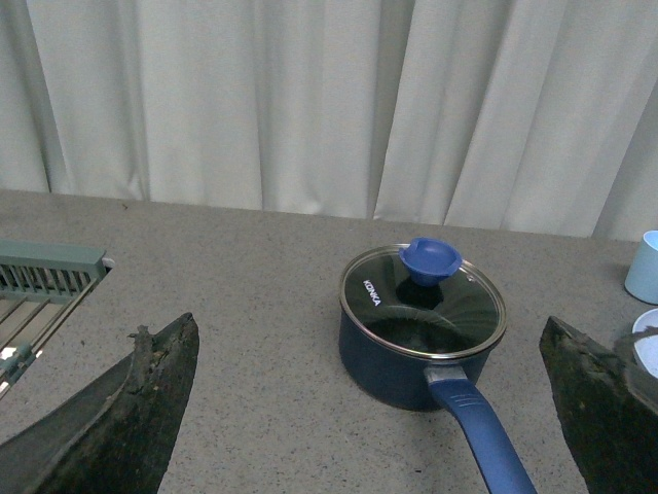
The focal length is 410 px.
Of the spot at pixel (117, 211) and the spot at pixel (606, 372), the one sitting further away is the spot at pixel (117, 211).
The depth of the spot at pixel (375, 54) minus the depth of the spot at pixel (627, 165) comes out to -9.1 cm.
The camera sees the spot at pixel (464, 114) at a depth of 62.5 cm.
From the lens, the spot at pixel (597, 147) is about 62.6 cm away.
